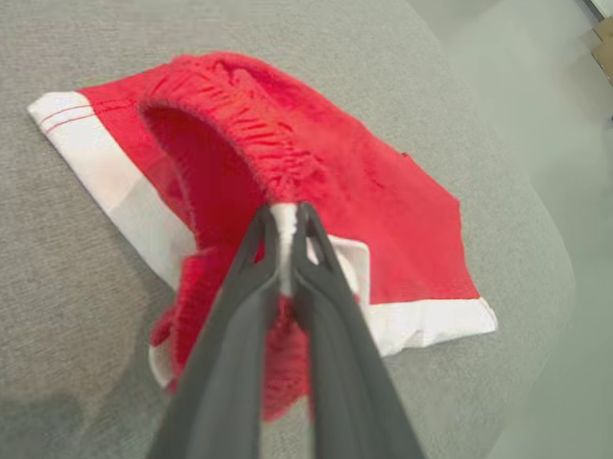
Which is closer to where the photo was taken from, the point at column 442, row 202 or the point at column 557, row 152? point at column 442, row 202
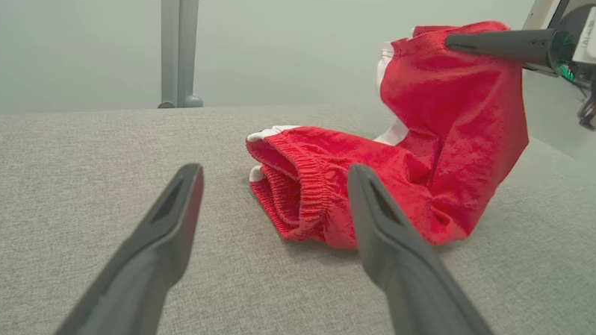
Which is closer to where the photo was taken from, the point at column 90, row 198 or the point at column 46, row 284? point at column 46, row 284
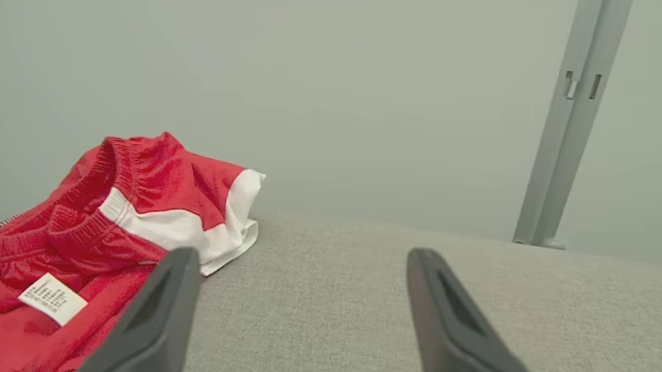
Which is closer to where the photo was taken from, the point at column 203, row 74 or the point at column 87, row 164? point at column 87, row 164
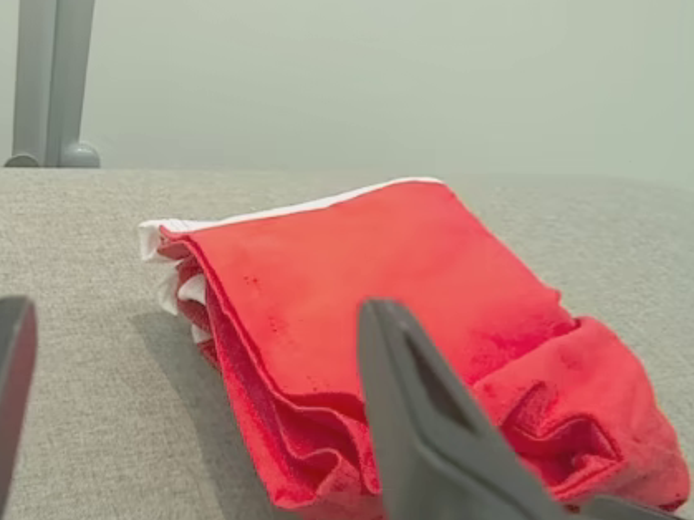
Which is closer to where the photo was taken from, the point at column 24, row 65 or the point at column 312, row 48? point at column 24, row 65
